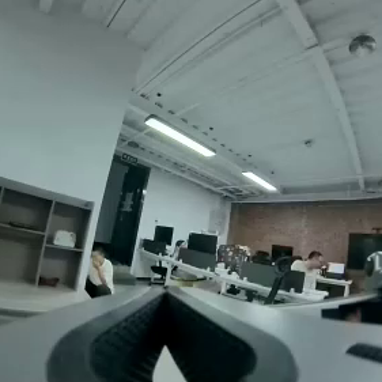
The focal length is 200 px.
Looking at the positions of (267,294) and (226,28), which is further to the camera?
(267,294)

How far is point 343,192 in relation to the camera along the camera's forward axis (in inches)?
165.36

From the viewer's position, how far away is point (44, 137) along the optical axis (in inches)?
42.47

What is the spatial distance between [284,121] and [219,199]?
3.111 m

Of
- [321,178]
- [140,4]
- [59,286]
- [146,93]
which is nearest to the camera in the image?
[59,286]

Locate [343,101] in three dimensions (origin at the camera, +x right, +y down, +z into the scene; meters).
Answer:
(1.512, -0.865, 1.722)

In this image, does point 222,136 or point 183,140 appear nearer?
point 183,140

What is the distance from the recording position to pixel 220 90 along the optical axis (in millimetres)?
2184

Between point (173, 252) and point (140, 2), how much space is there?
3.606 metres

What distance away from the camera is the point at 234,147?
3.548 metres

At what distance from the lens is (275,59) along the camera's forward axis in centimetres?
164.2

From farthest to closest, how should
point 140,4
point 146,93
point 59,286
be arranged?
point 146,93, point 140,4, point 59,286

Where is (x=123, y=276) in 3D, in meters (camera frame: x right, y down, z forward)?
(-1.342, 1.748, 3.794)

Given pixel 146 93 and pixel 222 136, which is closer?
pixel 146 93

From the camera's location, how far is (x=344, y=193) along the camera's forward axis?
416.9cm

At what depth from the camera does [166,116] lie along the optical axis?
2.712 metres

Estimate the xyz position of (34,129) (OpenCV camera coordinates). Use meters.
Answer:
(-0.970, -0.394, 1.034)

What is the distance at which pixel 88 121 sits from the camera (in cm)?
130.3

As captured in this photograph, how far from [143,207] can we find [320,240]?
4076 millimetres

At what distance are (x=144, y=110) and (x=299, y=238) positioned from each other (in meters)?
4.430

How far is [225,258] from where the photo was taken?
2.852m

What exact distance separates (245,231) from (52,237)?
16.677 feet

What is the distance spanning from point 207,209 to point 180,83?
3653 millimetres
